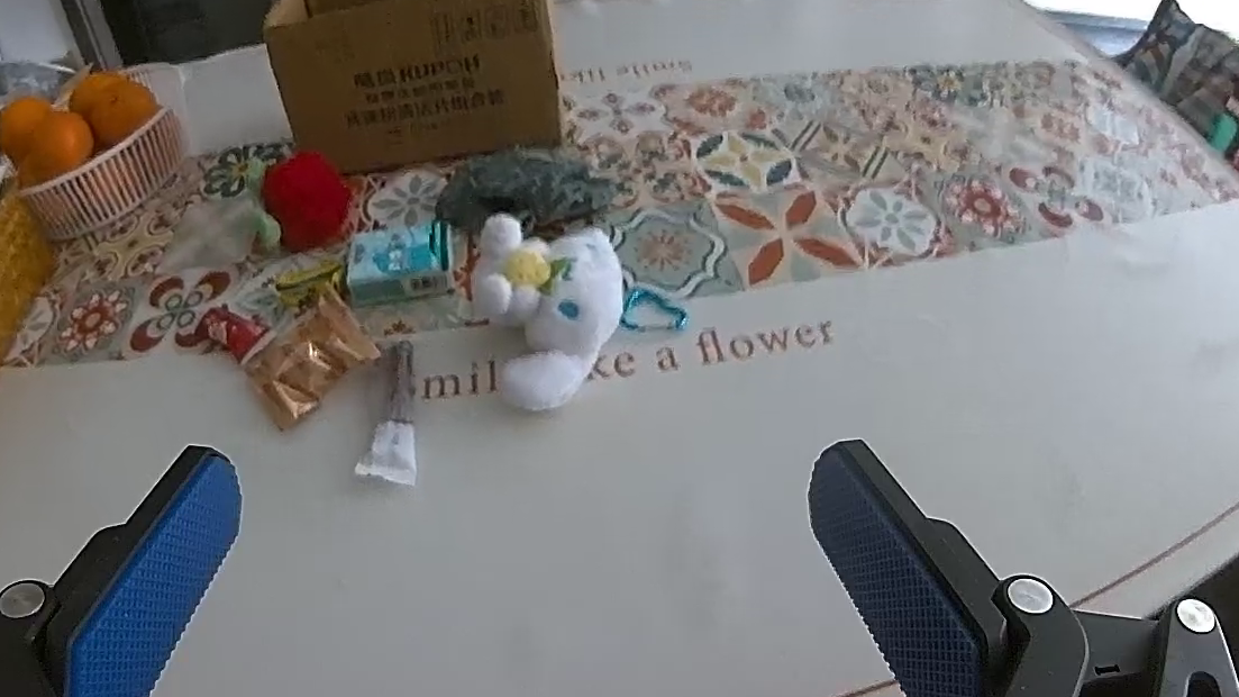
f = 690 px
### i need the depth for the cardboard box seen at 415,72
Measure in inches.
21.5

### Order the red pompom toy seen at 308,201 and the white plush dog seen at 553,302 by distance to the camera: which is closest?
white plush dog

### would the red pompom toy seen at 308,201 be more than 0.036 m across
yes

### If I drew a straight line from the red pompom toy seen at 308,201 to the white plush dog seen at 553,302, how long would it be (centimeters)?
22.4

